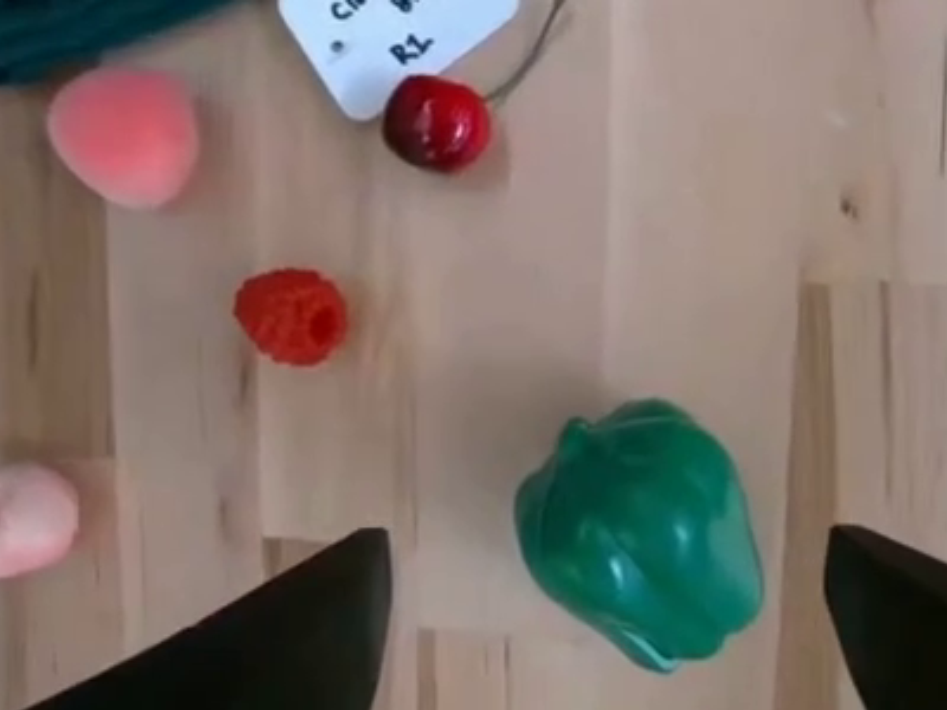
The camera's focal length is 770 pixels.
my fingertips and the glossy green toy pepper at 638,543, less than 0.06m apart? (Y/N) Y
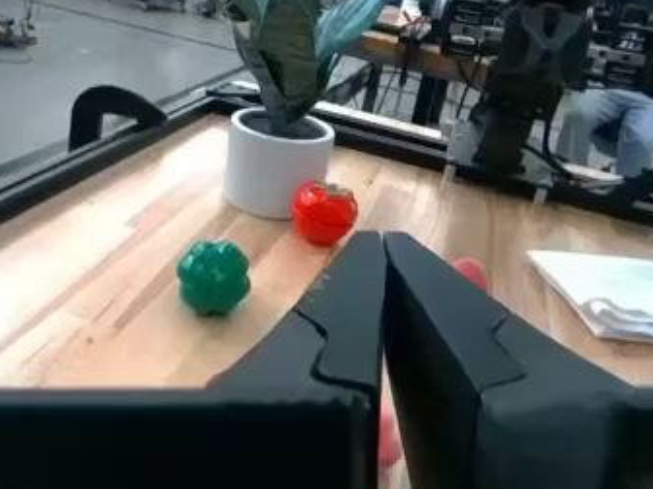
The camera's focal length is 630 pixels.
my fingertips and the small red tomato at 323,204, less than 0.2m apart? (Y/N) N
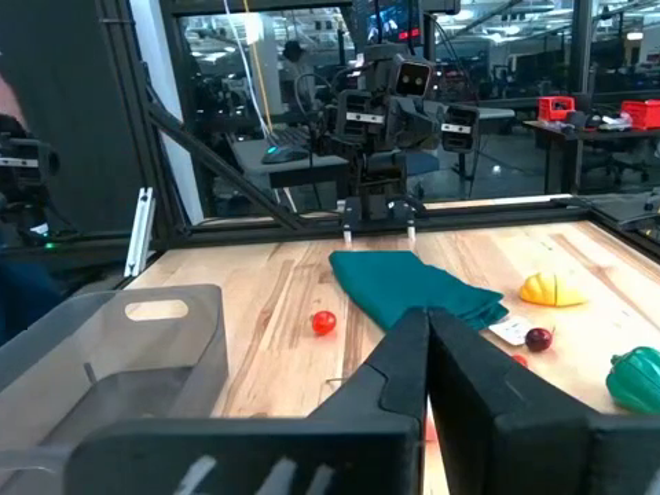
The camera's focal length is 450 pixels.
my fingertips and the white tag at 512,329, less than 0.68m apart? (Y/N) Y
